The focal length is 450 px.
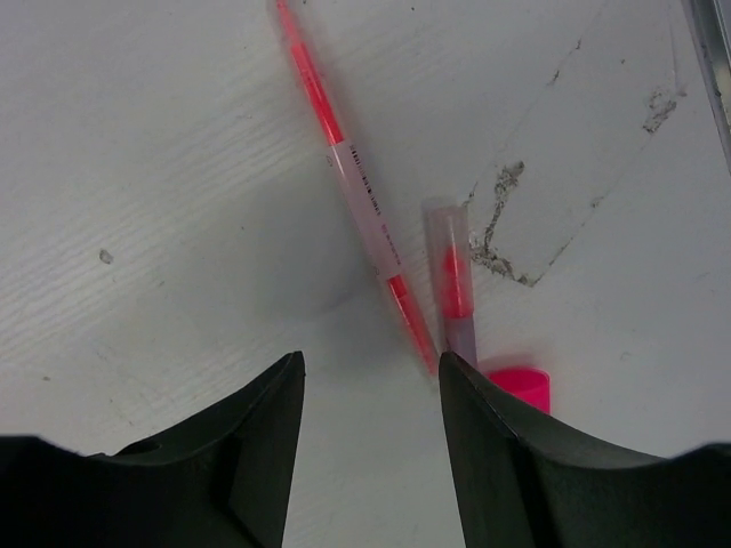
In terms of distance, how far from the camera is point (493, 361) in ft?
0.594

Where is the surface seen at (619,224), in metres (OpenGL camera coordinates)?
(0.093, 0.022, -0.169)

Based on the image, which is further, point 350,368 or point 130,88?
point 350,368

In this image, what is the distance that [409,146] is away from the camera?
0.498 feet

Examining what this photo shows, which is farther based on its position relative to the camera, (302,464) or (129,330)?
(302,464)

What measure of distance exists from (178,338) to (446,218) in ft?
0.346

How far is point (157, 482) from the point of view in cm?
5.1

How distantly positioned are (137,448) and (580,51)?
169 mm

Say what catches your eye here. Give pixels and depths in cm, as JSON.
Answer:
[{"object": "pink core", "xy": [451, 279], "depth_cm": 15.9}, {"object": "slim pink pen", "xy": [348, 194], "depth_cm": 15.4}, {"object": "small pink cap", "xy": [521, 383], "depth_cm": 17.5}]

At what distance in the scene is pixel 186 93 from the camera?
0.456 ft

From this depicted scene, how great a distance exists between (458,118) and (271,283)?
0.086 metres

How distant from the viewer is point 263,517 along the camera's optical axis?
0.314 feet

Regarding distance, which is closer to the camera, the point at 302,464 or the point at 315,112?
the point at 315,112

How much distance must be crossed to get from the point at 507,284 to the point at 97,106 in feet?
0.496

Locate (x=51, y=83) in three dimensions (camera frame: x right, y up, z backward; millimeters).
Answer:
(-98, 60, -134)

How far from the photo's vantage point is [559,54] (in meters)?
0.148

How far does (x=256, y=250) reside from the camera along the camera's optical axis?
157 mm

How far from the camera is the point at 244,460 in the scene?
0.267 ft
